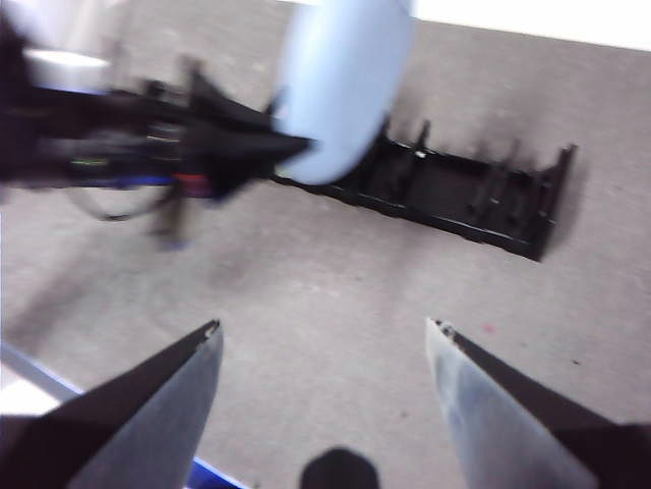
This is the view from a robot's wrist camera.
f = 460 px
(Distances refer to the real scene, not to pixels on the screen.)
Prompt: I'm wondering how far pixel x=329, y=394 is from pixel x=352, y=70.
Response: 32.6 cm

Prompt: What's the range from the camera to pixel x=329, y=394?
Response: 49.3 cm

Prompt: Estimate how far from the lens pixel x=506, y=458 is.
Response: 9.1 cm

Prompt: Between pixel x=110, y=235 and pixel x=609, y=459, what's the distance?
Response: 69.1 cm

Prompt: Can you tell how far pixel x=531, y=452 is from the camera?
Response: 8.3 cm

